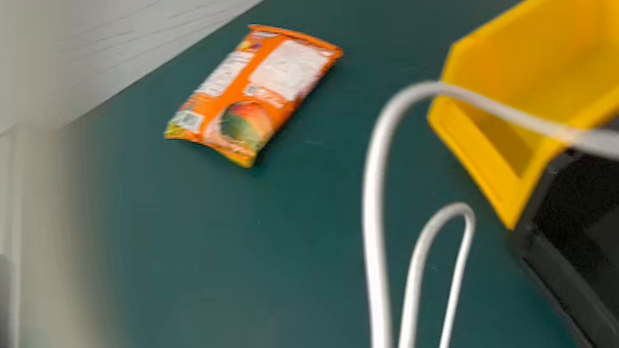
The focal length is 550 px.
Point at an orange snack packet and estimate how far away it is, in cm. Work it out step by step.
Pixel: (255, 91)
Edges: (208, 147), (300, 33)
Apparent size = sqrt((300 - 208)^2 + (147 - 33)^2) = 146 px
True size: about 15.4 cm
Distance = focal length * true size / apparent size = 550 * 15.4 / 146 = 58.0 cm
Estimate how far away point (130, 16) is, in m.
0.687
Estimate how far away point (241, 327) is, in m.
0.424
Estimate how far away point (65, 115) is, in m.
0.717
